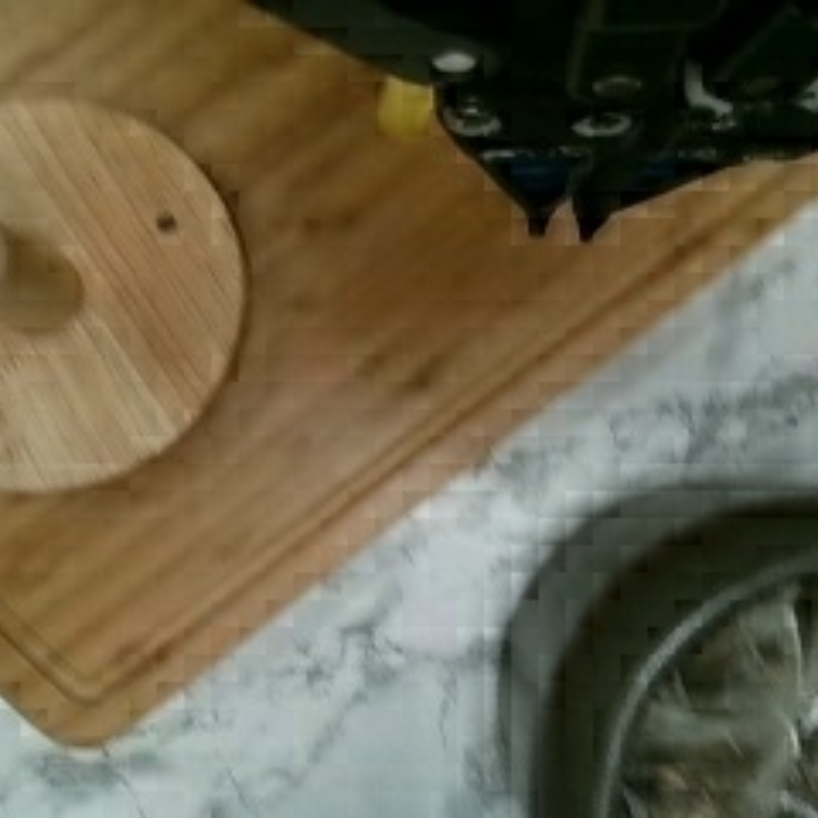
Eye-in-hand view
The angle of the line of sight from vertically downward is 3°.
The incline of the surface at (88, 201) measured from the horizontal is 1°.
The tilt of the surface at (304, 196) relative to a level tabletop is 1°.
